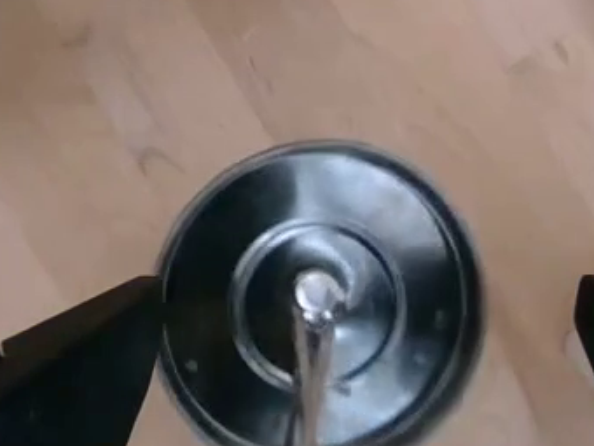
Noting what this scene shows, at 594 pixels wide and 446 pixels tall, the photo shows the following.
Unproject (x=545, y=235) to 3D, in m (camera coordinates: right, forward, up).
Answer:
(0.100, 0.225, -0.005)

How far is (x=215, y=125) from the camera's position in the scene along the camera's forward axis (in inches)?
8.26

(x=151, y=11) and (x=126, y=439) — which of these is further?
(x=151, y=11)

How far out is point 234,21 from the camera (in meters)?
0.21

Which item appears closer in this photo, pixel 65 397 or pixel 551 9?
pixel 65 397

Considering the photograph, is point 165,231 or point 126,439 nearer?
point 126,439

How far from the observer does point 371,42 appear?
0.22 meters

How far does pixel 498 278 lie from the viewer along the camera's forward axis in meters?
0.22

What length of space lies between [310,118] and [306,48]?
27mm

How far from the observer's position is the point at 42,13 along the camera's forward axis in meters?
0.20

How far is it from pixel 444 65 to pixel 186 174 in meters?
0.11

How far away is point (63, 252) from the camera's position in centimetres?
20.5

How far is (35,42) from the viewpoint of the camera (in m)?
0.20

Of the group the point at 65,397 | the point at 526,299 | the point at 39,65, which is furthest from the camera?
the point at 526,299

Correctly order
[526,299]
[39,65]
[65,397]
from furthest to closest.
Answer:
[526,299]
[39,65]
[65,397]

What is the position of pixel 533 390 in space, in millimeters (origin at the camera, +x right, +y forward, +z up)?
(95, 226, -67)

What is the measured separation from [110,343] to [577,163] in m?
0.20

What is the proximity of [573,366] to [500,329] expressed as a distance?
35 millimetres

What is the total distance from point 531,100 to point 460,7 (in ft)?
0.15

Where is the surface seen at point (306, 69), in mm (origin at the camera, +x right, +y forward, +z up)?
(4, 213, 58)

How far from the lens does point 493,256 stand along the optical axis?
0.22 metres

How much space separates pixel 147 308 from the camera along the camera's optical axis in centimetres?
10.1

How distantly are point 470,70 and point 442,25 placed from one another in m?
0.02
